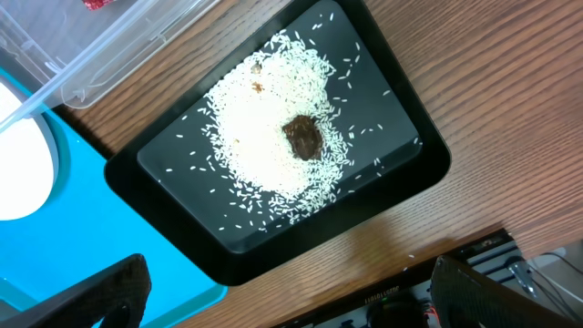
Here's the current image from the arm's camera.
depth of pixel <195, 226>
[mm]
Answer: 338 mm or so.
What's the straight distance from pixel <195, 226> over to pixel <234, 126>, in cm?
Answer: That's roughly 13.2 cm.
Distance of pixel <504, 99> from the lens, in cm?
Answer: Roughly 25.9 cm.
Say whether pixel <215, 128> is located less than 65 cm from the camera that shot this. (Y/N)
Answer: Y
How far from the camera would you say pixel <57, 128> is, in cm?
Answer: About 30.0 cm from the camera.
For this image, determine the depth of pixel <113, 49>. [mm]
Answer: I'd say 258 mm.
